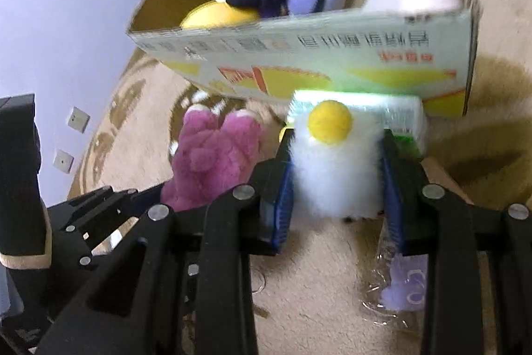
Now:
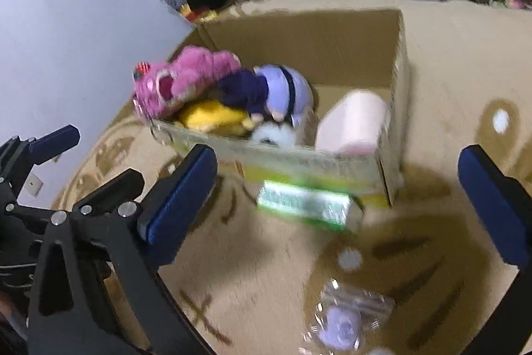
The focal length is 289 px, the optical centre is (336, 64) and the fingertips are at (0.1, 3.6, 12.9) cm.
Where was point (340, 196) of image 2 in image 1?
[405, 98]
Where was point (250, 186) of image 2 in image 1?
[276, 104]
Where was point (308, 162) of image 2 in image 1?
[359, 39]
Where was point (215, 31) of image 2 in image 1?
out of view
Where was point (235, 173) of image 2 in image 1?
[256, 89]
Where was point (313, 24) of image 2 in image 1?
out of view
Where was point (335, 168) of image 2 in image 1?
[401, 46]
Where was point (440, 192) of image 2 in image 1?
[525, 90]
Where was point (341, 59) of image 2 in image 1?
out of view
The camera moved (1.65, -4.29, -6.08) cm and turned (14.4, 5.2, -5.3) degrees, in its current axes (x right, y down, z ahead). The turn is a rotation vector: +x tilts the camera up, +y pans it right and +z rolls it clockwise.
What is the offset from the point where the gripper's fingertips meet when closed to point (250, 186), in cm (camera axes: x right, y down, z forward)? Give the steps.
In image 1: (276, 104)
Lens distortion: too large to triangulate
Depth ≈ 27.9 cm
Right of the camera ≈ -9.3 cm
Down from the camera ≈ 13.0 cm
Offset = (right, down, depth) − fingertips = (-9.3, 13.0, 27.9) − (0.1, 3.6, 12.9) = (-9.4, 9.4, 15.0) cm
Would the fingertips close on that exact spot? no
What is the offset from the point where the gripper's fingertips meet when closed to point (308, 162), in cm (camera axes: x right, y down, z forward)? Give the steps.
In image 1: (359, 39)
Lens distortion: too large to triangulate
Depth ≈ 17.7 cm
Right of the camera ≈ -1.8 cm
Down from the camera ≈ 6.2 cm
Offset = (right, down, depth) − fingertips = (-1.8, 6.2, 17.7) − (0.1, 3.6, 12.9) = (-1.9, 2.6, 4.8) cm
Would the fingertips close on that exact spot? no
